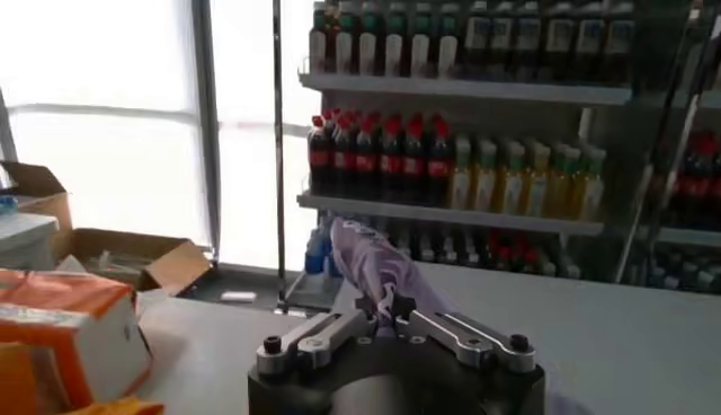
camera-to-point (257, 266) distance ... 2.09m
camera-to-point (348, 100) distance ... 1.42m
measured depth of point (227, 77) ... 1.79m
